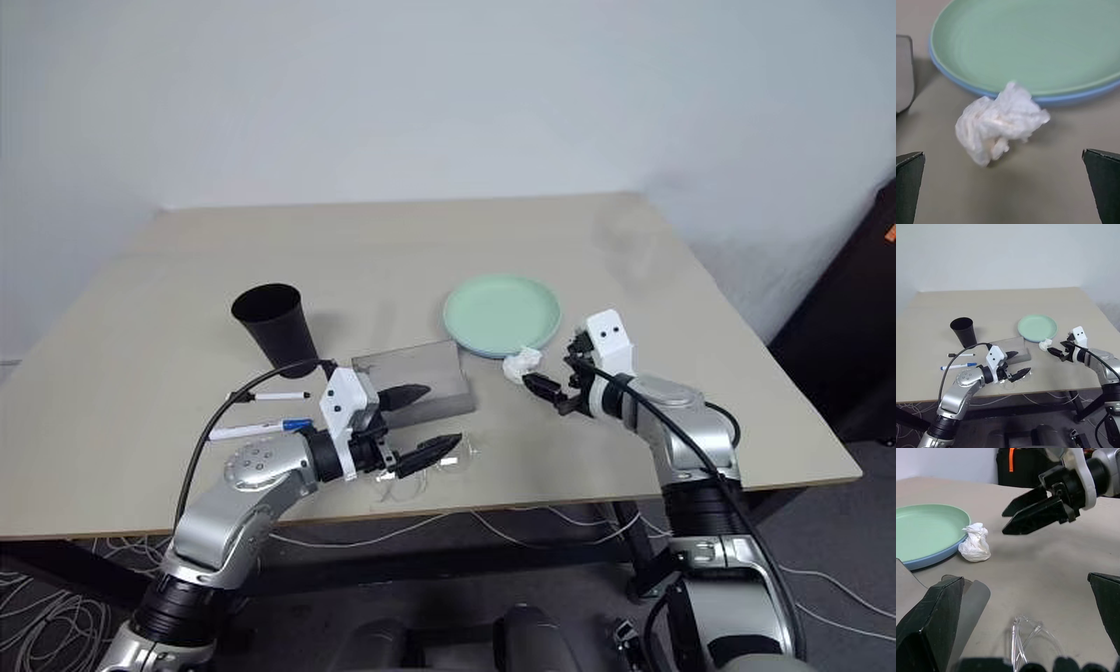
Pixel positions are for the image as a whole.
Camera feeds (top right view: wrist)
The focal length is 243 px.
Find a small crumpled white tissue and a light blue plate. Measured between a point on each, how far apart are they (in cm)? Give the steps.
Small crumpled white tissue: at (999, 123), depth: about 14.0 cm
Light blue plate: at (1064, 99), depth: about 14.5 cm
Offset across the image: about 4.2 cm
Depth offset = 14.5 - 14.0 = 0.5 cm
Distance = sqrt(offset across the image^2 + depth offset^2) = sqrt(4.2^2 + 0.5^2) = 4.2 cm
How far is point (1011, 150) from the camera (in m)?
0.162
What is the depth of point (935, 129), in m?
0.181
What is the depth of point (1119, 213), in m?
0.076
